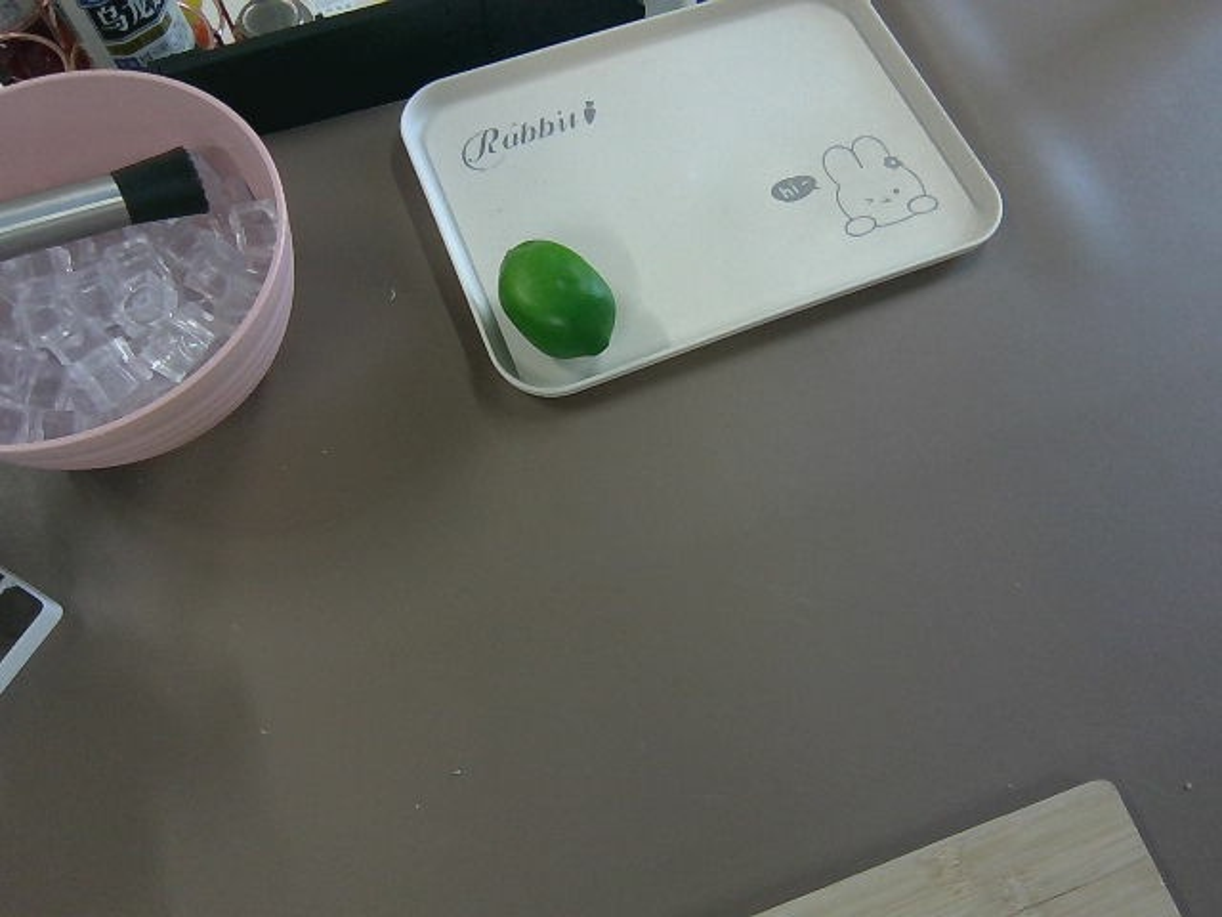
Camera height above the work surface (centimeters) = 42.3
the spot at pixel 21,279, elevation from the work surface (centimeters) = 6.7
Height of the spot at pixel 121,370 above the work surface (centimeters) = 6.6
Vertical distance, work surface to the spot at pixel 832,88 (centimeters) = 0.0
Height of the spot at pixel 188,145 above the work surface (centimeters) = 7.4
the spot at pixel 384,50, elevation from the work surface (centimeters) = 2.9
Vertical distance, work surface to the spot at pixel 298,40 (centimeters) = 4.8
